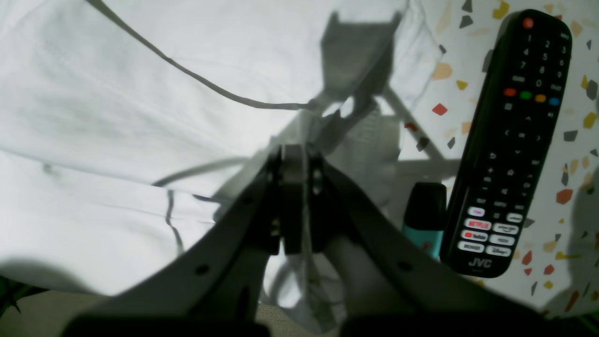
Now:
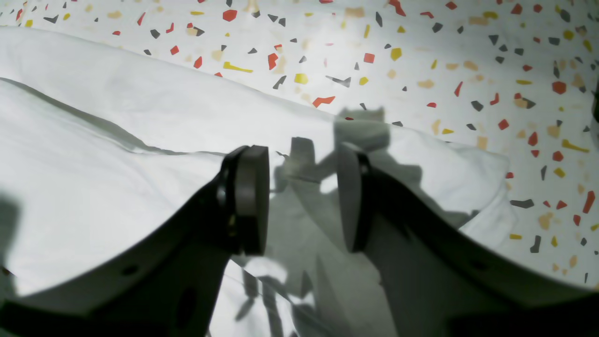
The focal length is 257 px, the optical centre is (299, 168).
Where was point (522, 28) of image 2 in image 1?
out of view
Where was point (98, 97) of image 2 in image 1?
out of view
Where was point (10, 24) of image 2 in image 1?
out of view
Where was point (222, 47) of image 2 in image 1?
out of view
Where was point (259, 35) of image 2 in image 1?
out of view
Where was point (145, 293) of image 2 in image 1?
on the gripper
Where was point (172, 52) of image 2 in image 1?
out of view
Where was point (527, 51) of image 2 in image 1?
out of view
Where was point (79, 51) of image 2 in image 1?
out of view
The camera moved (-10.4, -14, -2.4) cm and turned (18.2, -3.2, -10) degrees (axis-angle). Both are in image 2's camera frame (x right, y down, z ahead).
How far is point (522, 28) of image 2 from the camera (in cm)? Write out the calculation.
Match in image 1: out of view, so can't triangulate
Depth: about 22.5 cm
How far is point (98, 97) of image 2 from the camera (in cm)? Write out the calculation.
Match in image 1: out of view, so can't triangulate
Depth: about 24.2 cm
